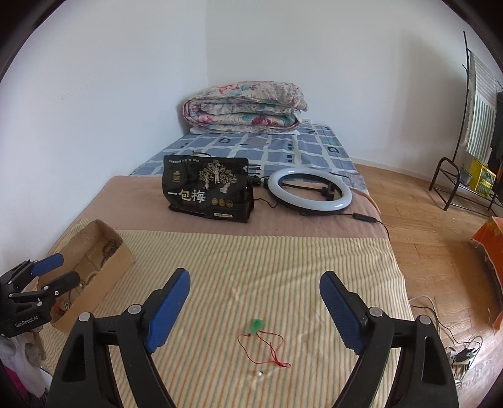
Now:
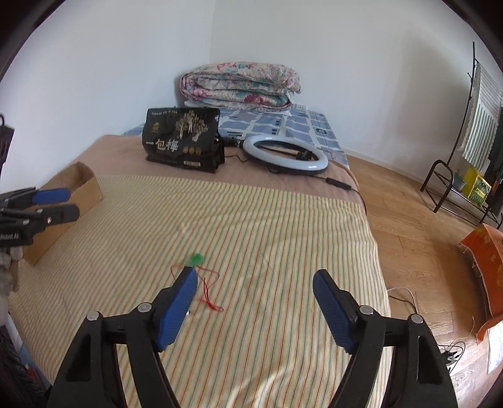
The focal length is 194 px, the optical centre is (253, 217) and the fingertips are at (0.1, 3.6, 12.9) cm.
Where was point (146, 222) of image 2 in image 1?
[194, 288]
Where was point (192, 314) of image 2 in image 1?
[264, 374]
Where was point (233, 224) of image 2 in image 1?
[282, 284]
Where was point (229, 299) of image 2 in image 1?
[294, 355]
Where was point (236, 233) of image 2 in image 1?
[287, 292]
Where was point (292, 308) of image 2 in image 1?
[344, 351]
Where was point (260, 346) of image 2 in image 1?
[323, 387]
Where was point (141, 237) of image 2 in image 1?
[194, 306]
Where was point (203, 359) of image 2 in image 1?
[280, 406]
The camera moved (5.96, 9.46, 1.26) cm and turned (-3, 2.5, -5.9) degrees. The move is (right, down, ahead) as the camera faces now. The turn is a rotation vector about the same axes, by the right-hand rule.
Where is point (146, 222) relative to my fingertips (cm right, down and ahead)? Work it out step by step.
In image 1: (194, 288)
Lens distortion: too large to triangulate
Depth by eye: about 31.1 cm
Right of the camera: about -19.3 cm
Down from the camera: about 0.7 cm
Offset = (right, down, depth) - fingertips = (-19.3, 0.7, 31.1) - (0.1, 3.6, 12.9) = (-19.4, -2.9, 18.2) cm
Between the fingers? no
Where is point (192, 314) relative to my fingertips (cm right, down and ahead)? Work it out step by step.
In image 1: (264, 374)
Lens distortion: too large to triangulate
Depth by eye: about 21.0 cm
Right of the camera: about -7.6 cm
Down from the camera: about 12.1 cm
Offset = (right, down, depth) - fingertips = (-7.6, 12.1, 21.0) - (0.1, 3.6, 12.9) = (-7.7, 8.5, 8.1) cm
Between the fingers? no
